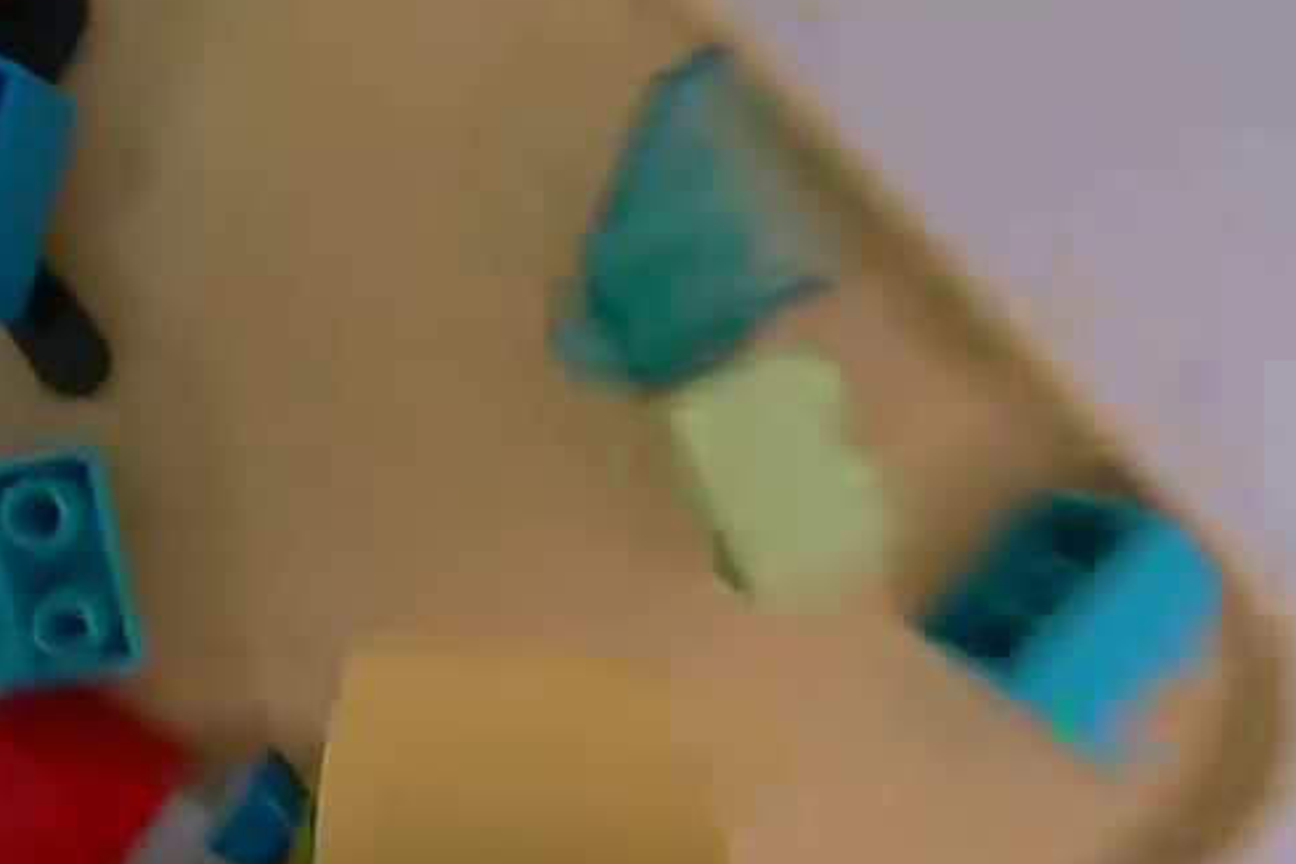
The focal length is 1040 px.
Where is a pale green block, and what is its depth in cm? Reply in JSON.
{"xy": [793, 499], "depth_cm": 13.5}
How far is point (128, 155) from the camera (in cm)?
15.2
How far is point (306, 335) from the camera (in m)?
0.159
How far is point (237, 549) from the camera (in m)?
0.164
